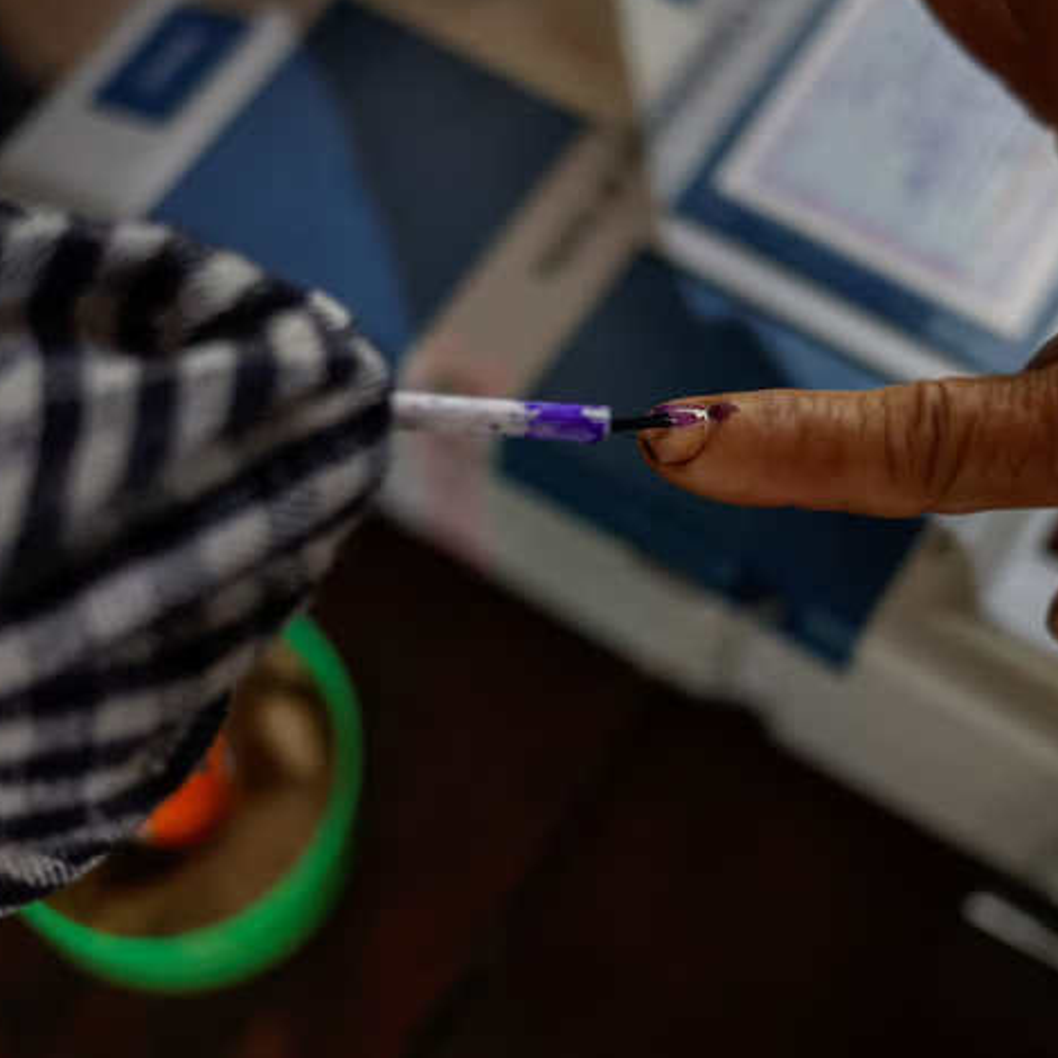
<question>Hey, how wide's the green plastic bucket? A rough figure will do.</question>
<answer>10 cm</answer>
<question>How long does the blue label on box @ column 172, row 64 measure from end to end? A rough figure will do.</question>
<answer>5 cm</answer>
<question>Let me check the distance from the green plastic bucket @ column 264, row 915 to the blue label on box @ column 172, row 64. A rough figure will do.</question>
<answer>29 cm</answer>
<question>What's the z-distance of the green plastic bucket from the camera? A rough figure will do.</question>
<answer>60 cm</answer>
